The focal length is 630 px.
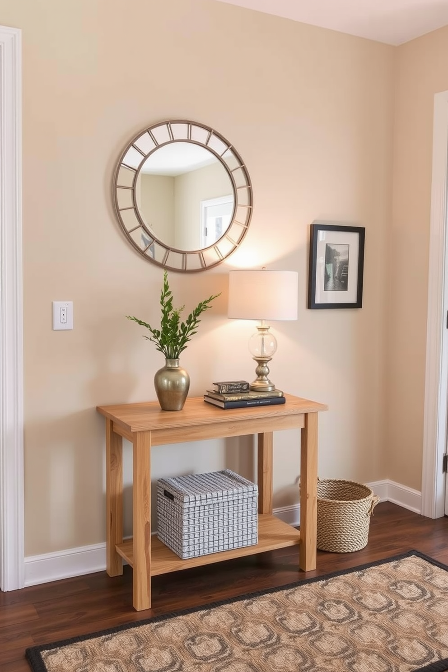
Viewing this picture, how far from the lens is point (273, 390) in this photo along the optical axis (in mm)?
2854

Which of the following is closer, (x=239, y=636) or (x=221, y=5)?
(x=239, y=636)

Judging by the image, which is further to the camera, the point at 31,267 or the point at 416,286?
the point at 416,286

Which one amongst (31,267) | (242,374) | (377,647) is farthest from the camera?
(242,374)

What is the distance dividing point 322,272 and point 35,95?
163 cm

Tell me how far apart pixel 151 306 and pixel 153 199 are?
479 millimetres

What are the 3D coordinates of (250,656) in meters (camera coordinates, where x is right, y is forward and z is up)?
(0.09, 2.10, -1.07)

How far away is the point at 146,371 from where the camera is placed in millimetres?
2857

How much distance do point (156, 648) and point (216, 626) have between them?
244mm

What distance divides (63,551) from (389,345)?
2.08 metres

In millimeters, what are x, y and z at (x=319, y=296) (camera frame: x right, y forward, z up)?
(506, 3338, 207)

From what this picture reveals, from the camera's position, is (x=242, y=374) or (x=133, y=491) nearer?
(x=133, y=491)

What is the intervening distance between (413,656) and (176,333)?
1.46 meters

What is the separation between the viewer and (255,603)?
96.1 inches

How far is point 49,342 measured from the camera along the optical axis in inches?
103

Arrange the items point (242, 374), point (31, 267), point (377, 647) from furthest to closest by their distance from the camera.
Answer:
point (242, 374), point (31, 267), point (377, 647)

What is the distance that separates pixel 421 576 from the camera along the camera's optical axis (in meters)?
2.69

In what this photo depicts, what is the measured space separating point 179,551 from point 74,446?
627mm

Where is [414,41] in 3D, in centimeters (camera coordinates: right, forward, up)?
(103, 340, 159)

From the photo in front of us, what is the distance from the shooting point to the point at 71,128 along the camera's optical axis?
8.55 feet

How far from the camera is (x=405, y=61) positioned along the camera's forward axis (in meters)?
3.46

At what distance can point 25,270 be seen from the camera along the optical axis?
2.55 meters

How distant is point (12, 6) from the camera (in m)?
2.46
